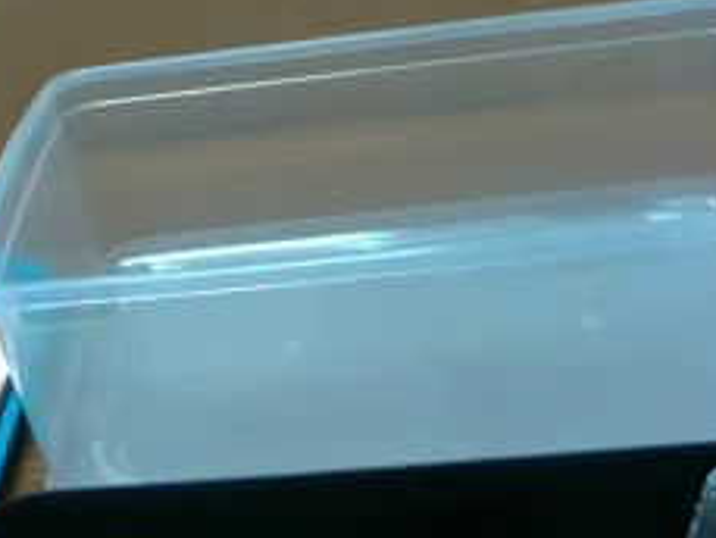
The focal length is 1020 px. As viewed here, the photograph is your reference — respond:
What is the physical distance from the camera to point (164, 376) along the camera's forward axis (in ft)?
1.03

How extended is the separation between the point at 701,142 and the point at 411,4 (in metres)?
0.20

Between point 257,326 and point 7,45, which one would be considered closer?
point 257,326

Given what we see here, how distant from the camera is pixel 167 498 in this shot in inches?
12.15

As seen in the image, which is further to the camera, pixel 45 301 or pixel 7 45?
pixel 7 45

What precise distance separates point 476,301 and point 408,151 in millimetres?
189

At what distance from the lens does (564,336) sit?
1.039 ft

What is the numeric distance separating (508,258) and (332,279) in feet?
0.16

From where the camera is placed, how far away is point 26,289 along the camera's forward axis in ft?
0.96

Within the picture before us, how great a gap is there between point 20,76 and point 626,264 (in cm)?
42.8

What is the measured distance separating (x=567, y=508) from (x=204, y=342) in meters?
0.12

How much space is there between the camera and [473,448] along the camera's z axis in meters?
0.34

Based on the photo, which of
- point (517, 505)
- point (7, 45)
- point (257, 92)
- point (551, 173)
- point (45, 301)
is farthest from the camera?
point (7, 45)

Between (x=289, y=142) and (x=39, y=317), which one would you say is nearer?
(x=39, y=317)

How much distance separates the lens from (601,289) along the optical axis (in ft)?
1.01

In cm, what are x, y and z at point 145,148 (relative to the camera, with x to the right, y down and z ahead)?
(-9.9, -5.6, 46.3)

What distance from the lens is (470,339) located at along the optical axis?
0.32 metres

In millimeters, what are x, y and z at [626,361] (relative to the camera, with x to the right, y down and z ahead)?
(78, 26, 323)

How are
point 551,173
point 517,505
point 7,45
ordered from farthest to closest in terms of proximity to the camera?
point 7,45 > point 551,173 > point 517,505

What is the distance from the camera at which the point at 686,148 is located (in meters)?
0.49

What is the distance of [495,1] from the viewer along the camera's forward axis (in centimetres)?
60.7

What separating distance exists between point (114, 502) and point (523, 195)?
26.7cm

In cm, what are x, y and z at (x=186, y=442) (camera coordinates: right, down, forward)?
(-5.6, 5.6, 33.2)
